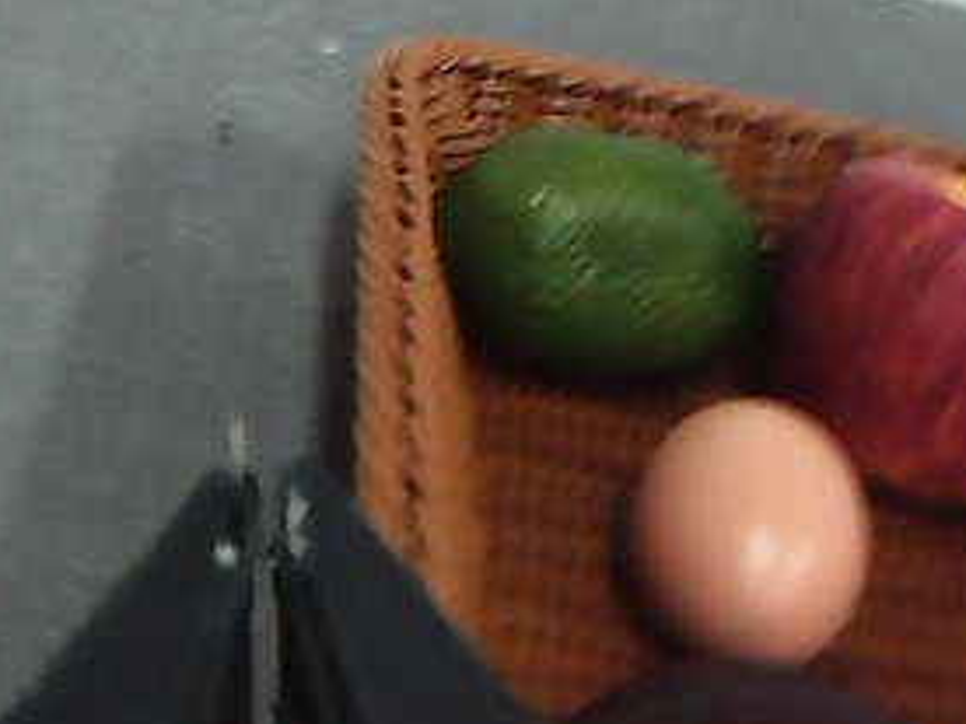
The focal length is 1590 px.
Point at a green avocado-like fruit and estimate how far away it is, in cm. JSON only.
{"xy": [600, 246], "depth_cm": 35.5}
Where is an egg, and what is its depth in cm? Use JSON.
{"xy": [750, 526], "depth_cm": 29.1}
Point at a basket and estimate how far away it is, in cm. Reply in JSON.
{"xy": [516, 501], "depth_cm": 33.9}
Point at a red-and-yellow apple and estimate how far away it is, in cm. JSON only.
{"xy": [953, 320], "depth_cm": 33.6}
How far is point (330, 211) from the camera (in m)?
0.45
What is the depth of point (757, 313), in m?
0.38
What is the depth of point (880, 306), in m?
0.34
